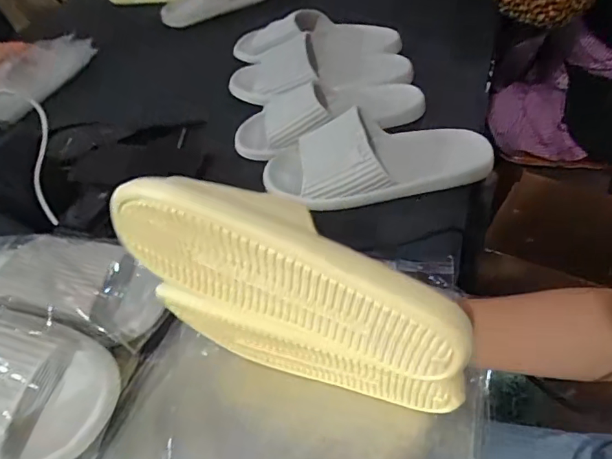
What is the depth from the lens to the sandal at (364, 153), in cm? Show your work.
Edges: (262, 184), (487, 139)
Actual size across the line of sight ≈ 27.2 cm
Size in the image = sqrt((487 - 262)^2 + (184 - 139)^2) = 229 px
Focal length ≈ 470 px
Distance from the camera = focal length * actual size / size in the image = 470 * 27.2 / 229 = 55.8 cm
